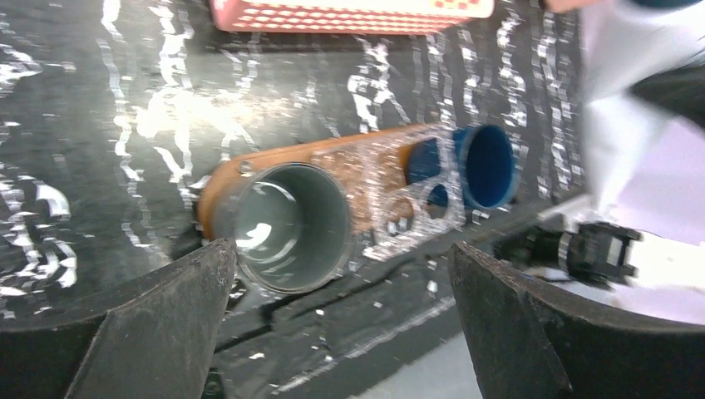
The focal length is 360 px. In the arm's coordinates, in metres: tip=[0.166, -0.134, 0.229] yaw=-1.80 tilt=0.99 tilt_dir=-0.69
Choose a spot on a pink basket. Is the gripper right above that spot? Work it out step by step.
Pink basket: pixel (377, 17)
Spot straight below the gripper: (210, 217)
Gap right in the picture ≈ 0.137 m
Gap up in the picture ≈ 0.191 m
Picture right, in the arm's axes = (cos(yaw), sin(yaw)) = (cos(-1.80), sin(-1.80)) = (-0.227, -0.974)
Picture up, in the arm's axes = (-sin(yaw), cos(yaw)) = (0.974, -0.227)
Move = gap right × picture right + gap up × picture up = 0.137 × (-0.227, -0.974) + 0.191 × (0.974, -0.227) = (0.155, -0.177) m
Target = tip + move = (0.166, -0.134) + (0.155, -0.177) = (0.321, -0.311) m
Distance to move = √(0.155² + (-0.177)²) = 0.235 m
Lined up (within 0.02 m)? 0.235 ≥ 0.02, so no
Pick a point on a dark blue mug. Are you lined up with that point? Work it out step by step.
Dark blue mug: pixel (485, 160)
Spot straight below the gripper: (210, 217)
Gap right in the picture ≈ 0.277 m
Gap up in the picture ≈ 0.060 m
Picture right, in the arm's axes = (cos(yaw), sin(yaw)) = (cos(-1.80), sin(-1.80)) = (-0.227, -0.974)
Picture up, in the arm's axes = (-sin(yaw), cos(yaw)) = (0.974, -0.227)
Move = gap right × picture right + gap up × picture up = 0.277 × (-0.227, -0.974) + 0.060 × (0.974, -0.227) = (-0.004, -0.283) m
Target = tip + move = (0.166, -0.134) + (-0.004, -0.283) = (0.162, -0.417) m
Distance to move = √((-0.004)² + (-0.283)²) = 0.283 m
Lined up (within 0.02 m)? 0.283 ≥ 0.02, so no
